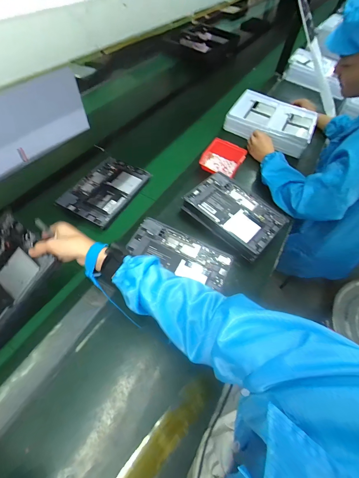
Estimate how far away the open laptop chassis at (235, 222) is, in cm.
64.9
